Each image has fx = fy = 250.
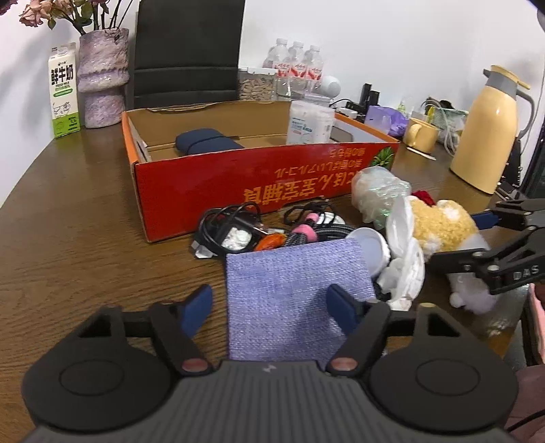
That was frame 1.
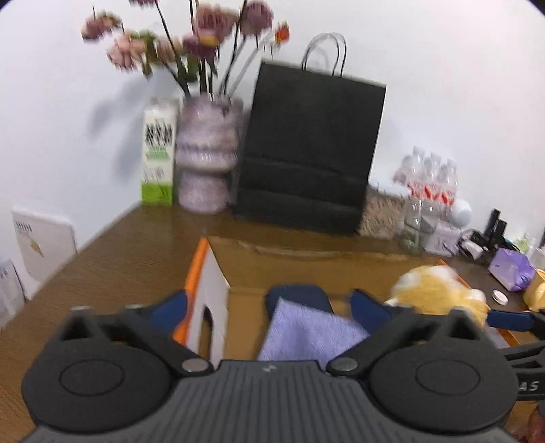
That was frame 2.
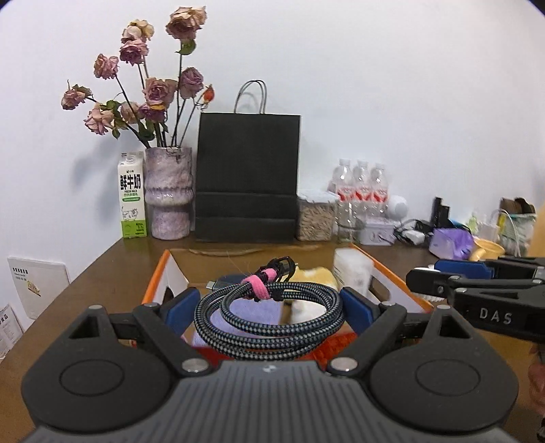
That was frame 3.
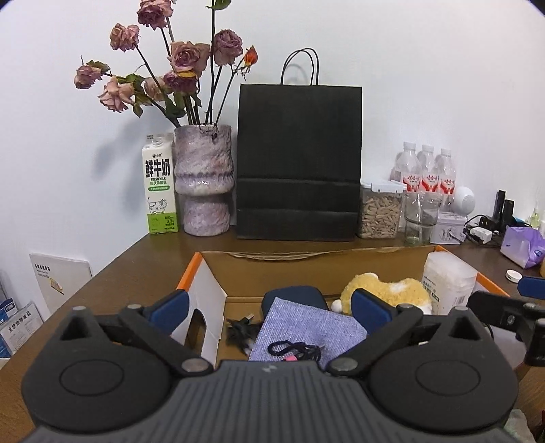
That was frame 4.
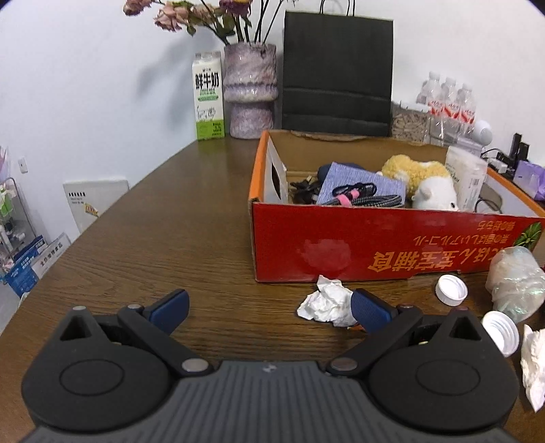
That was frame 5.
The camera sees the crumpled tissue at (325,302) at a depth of 165 mm.
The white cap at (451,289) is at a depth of 172 mm.
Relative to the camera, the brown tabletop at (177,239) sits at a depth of 258 mm.
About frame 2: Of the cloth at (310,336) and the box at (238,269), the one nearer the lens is the cloth.
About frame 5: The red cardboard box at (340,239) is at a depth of 170 mm.
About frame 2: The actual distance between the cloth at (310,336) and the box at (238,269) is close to 122 mm.
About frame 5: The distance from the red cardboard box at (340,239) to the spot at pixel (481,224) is 130 mm.
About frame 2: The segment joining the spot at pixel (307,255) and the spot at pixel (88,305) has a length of 273 mm.
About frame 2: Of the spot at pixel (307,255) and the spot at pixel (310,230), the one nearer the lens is the spot at pixel (307,255).
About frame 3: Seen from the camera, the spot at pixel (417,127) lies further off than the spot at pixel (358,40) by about 104 mm.
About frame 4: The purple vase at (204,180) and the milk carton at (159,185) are 126 mm apart.
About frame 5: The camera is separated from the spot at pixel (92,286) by 194 mm.
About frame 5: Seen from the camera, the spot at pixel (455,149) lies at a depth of 284 mm.
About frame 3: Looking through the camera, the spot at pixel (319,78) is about 668 mm away.
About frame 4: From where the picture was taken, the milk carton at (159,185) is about 546 mm away.
